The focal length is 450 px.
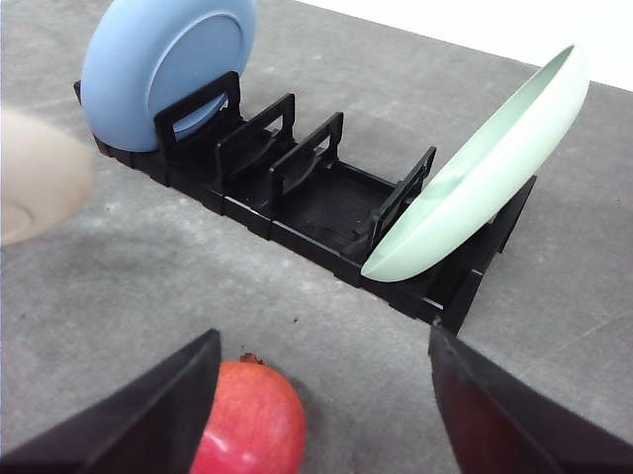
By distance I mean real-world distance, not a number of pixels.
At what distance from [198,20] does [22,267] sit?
243mm

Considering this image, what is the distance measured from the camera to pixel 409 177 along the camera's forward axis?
0.345 meters

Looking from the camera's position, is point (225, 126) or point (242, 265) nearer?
point (242, 265)

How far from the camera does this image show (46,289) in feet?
1.152

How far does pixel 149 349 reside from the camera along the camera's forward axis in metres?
0.320

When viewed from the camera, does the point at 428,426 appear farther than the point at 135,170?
No

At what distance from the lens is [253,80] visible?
0.584 m

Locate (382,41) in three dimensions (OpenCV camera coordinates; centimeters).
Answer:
(8.5, -29.0, 67.2)

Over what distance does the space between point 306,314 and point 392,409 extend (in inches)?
3.65

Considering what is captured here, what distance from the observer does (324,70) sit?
606 millimetres

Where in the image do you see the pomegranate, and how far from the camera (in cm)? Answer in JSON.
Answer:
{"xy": [248, 420], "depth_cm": 21.9}

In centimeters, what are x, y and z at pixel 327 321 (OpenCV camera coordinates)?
(0.2, 6.5, 34.0)

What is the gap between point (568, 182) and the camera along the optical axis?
461 mm

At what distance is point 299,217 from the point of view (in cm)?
40.8

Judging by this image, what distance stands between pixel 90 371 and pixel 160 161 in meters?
0.202

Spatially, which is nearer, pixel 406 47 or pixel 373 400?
pixel 373 400

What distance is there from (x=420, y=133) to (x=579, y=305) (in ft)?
0.821

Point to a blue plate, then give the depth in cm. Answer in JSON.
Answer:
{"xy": [163, 59], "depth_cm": 34.6}

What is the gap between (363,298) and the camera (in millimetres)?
355
